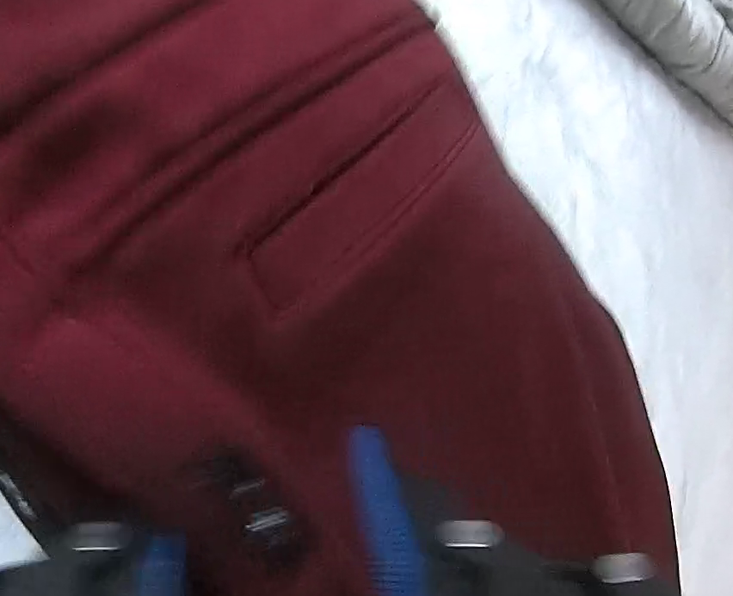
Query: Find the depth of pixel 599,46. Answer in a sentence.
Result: In this image, the depth of pixel 599,46 is roughly 44.2 centimetres.
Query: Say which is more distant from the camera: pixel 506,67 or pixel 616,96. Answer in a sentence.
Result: Between pixel 506,67 and pixel 616,96, the more distant from the lens is pixel 616,96.
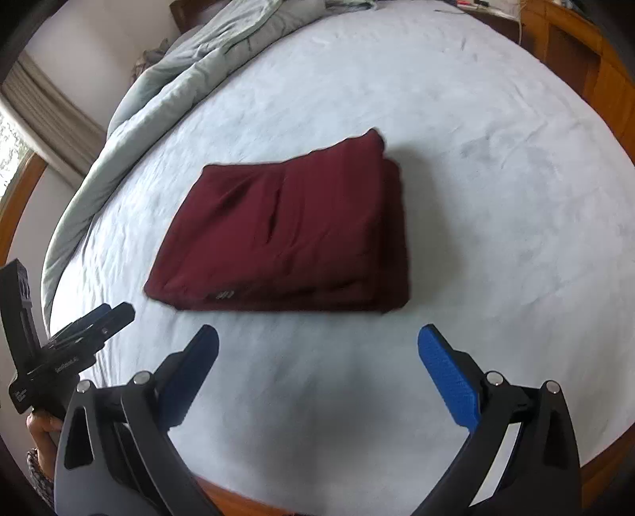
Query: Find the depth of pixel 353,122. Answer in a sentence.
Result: In this image, the depth of pixel 353,122 is roughly 33.1 centimetres.
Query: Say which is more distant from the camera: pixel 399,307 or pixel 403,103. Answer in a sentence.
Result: Between pixel 399,307 and pixel 403,103, the more distant from the lens is pixel 403,103.
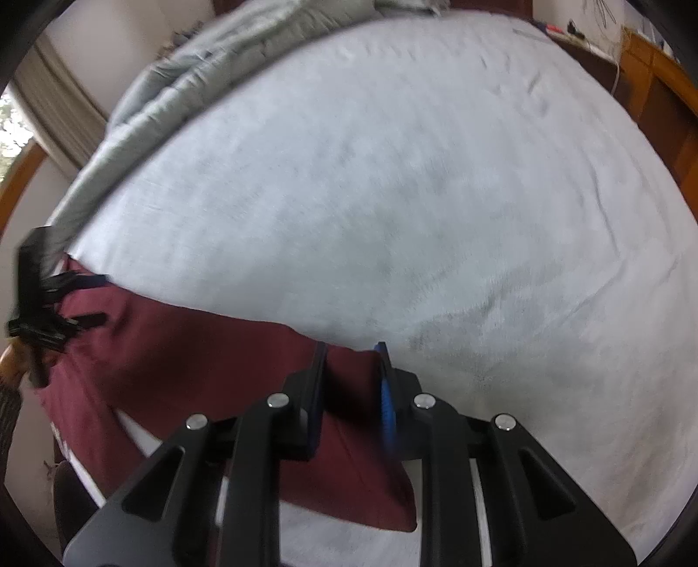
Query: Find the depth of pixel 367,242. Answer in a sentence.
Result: In this image, the depth of pixel 367,242 is roughly 22.1 centimetres.
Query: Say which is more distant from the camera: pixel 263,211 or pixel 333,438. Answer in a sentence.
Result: Between pixel 263,211 and pixel 333,438, the more distant from the lens is pixel 263,211.
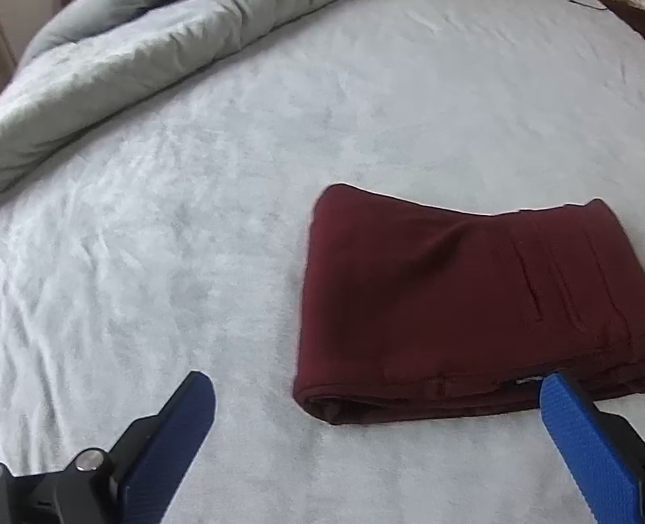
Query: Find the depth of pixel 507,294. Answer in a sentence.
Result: In this image, the depth of pixel 507,294 is roughly 27.8 centimetres.
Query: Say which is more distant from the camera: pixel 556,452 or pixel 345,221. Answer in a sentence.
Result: Between pixel 556,452 and pixel 345,221, the more distant from the lens is pixel 345,221.
